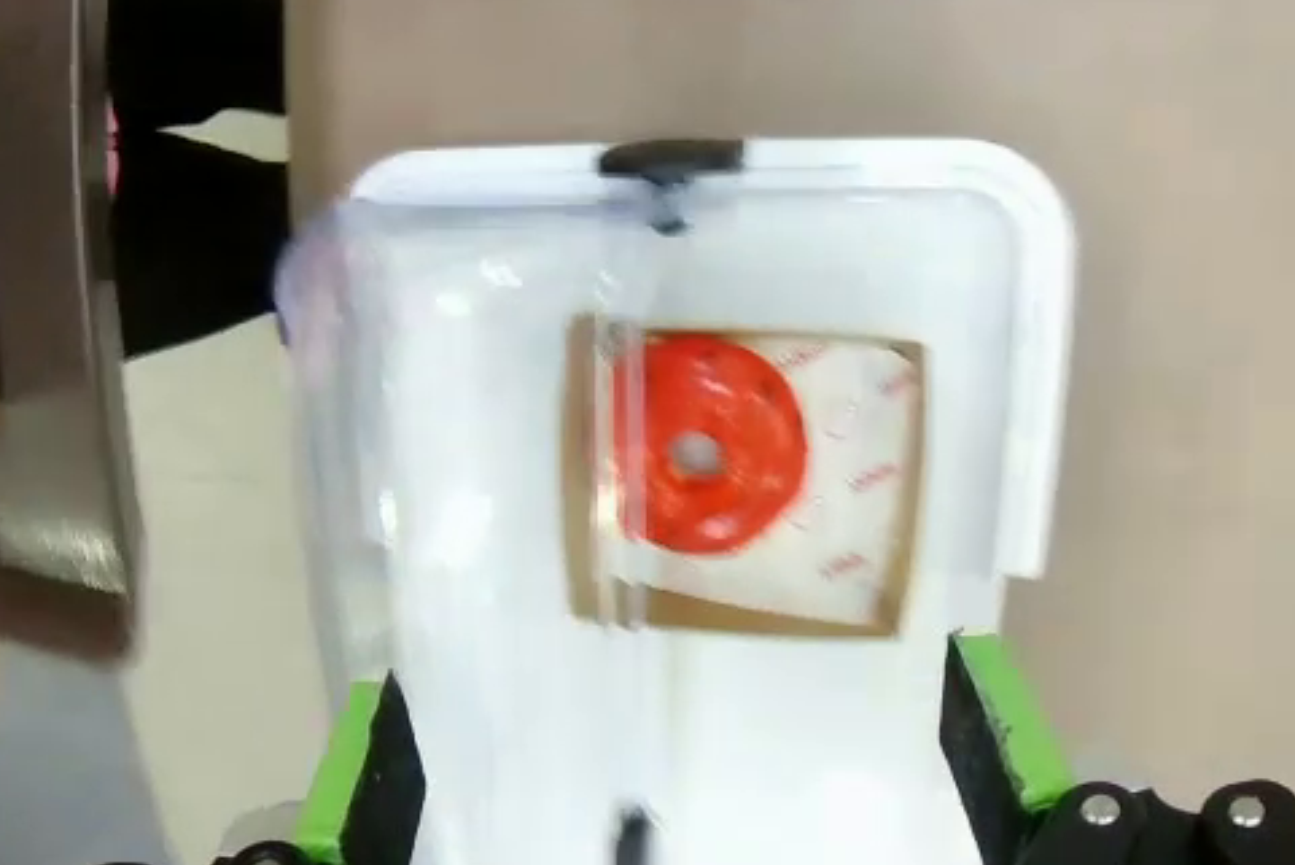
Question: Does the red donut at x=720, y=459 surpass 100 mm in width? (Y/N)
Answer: N

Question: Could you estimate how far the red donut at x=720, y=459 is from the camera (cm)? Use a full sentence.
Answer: The red donut at x=720, y=459 lies at roughly 38.8 cm from the camera.

